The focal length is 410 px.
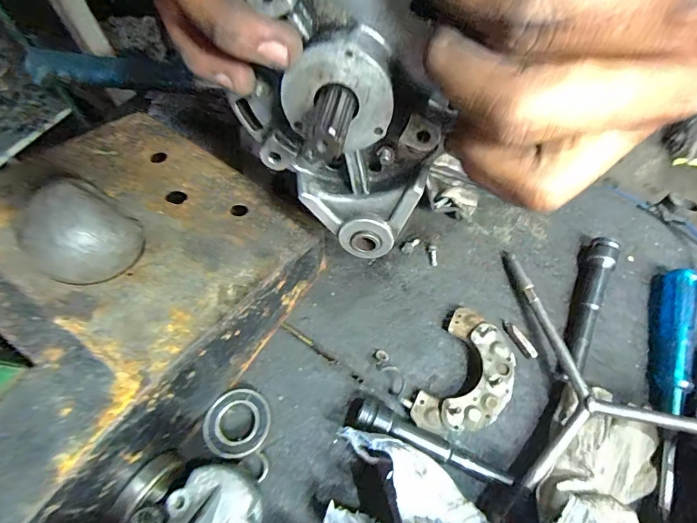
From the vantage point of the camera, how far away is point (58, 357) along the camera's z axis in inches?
7.85

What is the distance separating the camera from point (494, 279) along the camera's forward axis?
358mm

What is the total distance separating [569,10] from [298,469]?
292 millimetres

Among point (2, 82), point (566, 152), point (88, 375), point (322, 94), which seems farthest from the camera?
point (2, 82)

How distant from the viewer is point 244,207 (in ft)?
0.93

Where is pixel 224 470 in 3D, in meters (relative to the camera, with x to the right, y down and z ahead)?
(-0.073, 0.122, 0.243)

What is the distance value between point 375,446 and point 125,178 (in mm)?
237

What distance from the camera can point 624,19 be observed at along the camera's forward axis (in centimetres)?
10.4

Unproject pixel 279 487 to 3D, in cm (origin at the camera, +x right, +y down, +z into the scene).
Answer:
(-4.7, 15.5, 28.3)

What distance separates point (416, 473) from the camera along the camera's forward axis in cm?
24.1

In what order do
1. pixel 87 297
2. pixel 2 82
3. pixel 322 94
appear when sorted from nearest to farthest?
pixel 322 94, pixel 87 297, pixel 2 82

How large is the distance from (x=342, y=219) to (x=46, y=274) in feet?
0.53

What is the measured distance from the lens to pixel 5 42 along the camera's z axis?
2.945 feet

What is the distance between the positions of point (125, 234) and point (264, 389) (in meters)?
0.15

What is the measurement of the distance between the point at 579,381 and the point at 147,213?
31.5cm

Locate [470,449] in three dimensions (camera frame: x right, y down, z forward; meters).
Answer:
(0.086, 0.133, 0.294)

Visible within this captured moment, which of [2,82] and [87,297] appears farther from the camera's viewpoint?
[2,82]

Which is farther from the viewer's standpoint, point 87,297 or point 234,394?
point 234,394

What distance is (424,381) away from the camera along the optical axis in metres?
0.32

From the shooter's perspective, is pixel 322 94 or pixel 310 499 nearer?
pixel 322 94

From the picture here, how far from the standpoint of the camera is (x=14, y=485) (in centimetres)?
17.6

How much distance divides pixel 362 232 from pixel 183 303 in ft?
0.35

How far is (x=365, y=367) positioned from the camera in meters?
0.32
